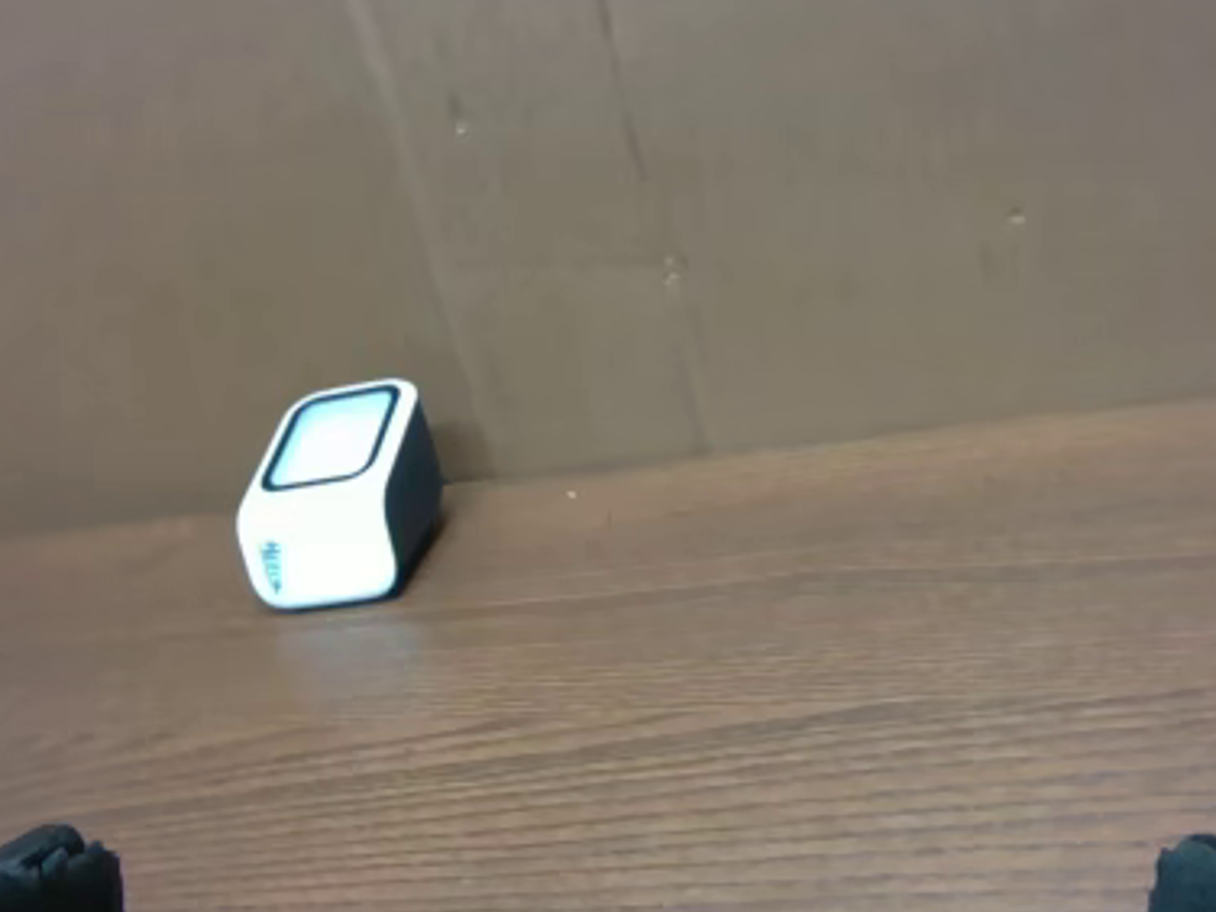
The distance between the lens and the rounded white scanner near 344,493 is 22.3 in.
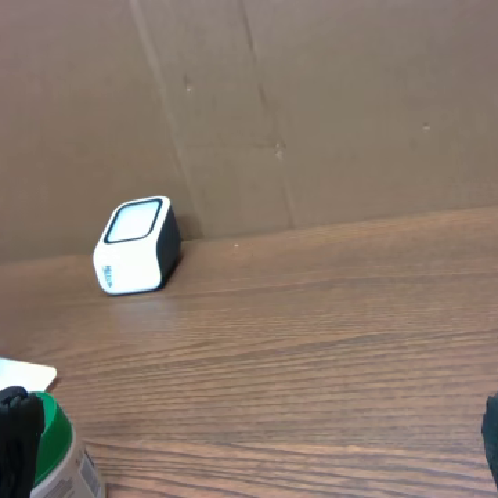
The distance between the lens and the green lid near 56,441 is 10.3 in.
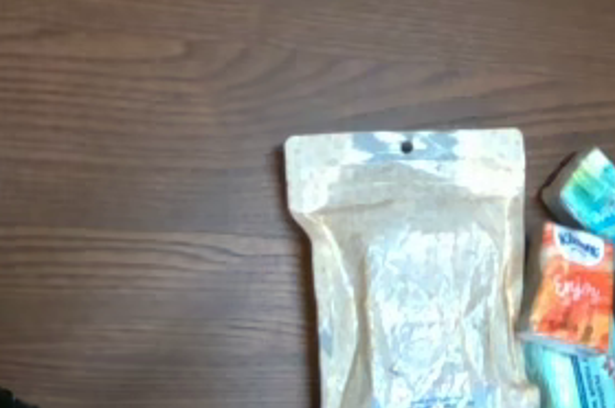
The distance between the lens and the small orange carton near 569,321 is 17.2 in.
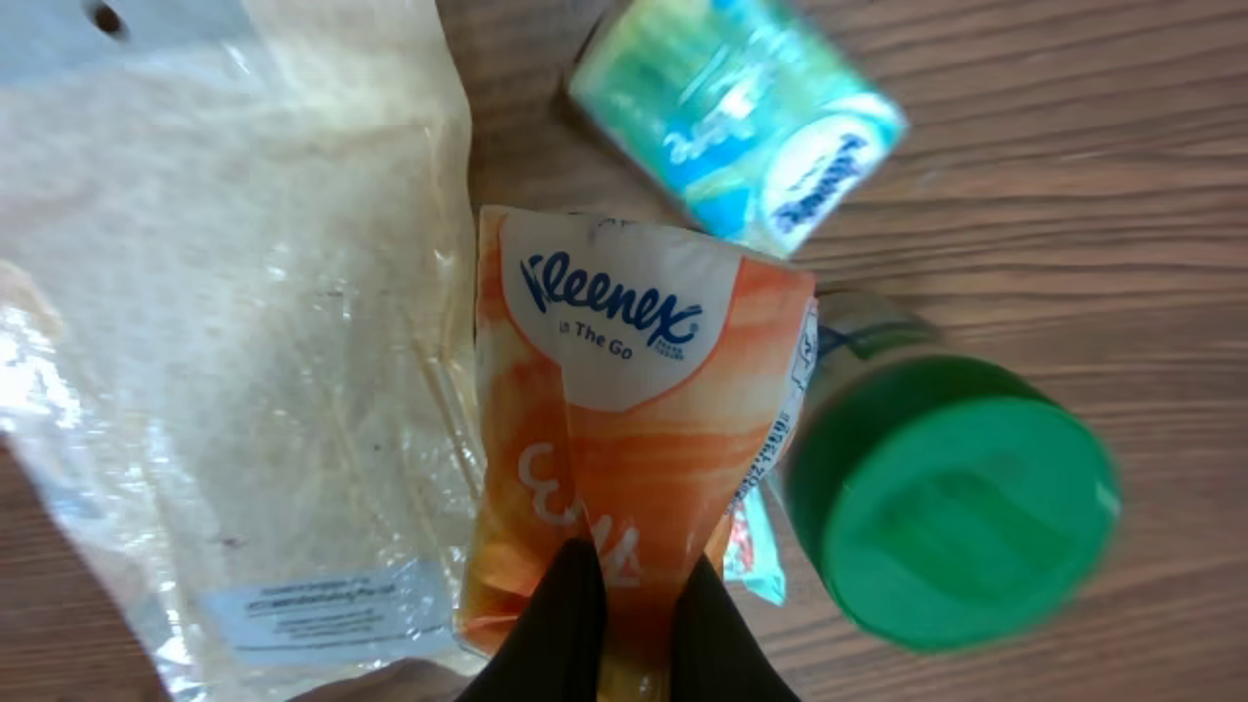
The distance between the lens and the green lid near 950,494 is 5.2 in.
